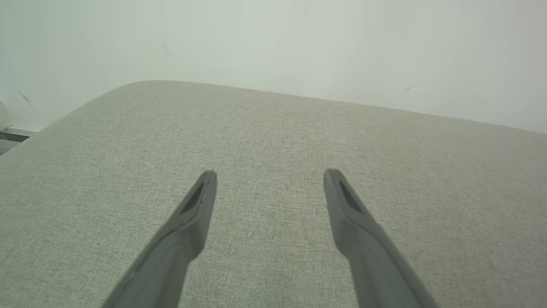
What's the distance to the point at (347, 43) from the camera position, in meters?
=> 0.609 m or so.
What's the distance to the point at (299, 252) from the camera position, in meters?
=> 0.204 m or so.
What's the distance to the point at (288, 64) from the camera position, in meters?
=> 0.645 m or so.
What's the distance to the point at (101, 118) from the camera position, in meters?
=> 0.362 m or so.
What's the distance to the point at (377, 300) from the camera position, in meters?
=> 0.064 m or so.
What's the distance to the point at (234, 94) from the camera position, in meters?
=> 0.465 m or so.
